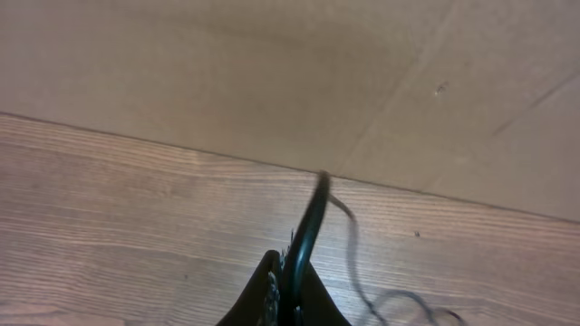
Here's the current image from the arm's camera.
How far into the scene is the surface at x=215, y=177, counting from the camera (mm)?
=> Close to 468 millimetres.
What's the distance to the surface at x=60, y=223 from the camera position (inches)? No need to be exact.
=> It's about 16 inches away.
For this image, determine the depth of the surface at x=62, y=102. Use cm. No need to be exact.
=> 42 centimetres.
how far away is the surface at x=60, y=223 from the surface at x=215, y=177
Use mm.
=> Looks like 221 millimetres.
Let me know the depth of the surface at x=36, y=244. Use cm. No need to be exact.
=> The camera is 39 centimetres from the surface at x=36, y=244.
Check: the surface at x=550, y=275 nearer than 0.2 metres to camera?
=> No.
